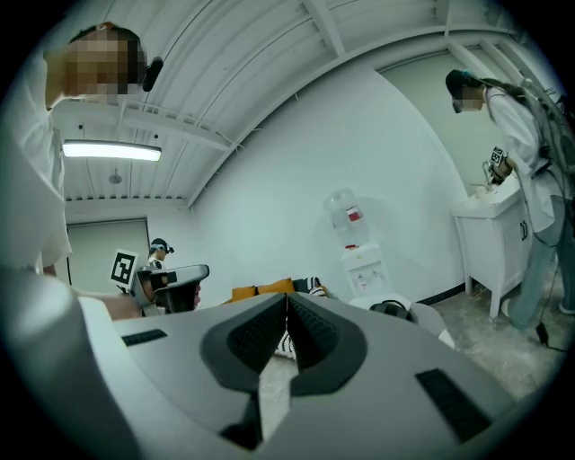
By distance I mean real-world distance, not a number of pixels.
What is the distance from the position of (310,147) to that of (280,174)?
18.40 inches

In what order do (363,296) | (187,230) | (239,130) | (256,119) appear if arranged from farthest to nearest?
(187,230), (239,130), (256,119), (363,296)

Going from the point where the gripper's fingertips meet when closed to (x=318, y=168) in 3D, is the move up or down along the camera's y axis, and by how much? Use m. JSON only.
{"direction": "up", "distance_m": 0.646}

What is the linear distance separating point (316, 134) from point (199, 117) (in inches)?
59.22

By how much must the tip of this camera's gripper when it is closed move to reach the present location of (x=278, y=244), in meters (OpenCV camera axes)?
(-0.109, 0.191, 1.543)

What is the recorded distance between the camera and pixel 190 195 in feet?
8.634

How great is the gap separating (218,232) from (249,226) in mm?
858

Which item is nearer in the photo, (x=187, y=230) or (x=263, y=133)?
(x=263, y=133)

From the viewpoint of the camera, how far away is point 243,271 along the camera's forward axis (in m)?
2.026

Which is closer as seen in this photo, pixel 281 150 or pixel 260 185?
pixel 281 150

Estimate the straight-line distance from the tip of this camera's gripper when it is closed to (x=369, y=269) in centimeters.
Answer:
100.8

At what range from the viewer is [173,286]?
0.177 metres

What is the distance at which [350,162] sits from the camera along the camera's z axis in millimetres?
1160

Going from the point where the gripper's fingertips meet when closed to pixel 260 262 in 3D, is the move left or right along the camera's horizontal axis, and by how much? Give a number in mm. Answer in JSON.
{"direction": "left", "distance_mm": 359}

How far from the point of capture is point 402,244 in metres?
0.966

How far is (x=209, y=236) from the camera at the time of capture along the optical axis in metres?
2.540

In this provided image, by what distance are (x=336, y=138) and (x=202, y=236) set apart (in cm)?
307.4

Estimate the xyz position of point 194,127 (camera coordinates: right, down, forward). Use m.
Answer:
(-1.234, -1.302, 1.347)

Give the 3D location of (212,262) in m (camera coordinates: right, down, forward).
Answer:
(-1.558, 0.786, 2.548)

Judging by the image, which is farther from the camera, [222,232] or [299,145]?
[222,232]

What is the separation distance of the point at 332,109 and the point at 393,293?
6.056 feet

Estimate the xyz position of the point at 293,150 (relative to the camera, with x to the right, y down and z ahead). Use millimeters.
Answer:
(69, -877, 1470)

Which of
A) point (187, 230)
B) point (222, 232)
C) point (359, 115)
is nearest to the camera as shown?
point (359, 115)

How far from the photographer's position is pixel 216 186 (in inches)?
92.29

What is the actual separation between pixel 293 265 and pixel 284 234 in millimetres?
377

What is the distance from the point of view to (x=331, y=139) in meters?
1.230

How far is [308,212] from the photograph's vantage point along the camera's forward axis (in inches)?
55.99
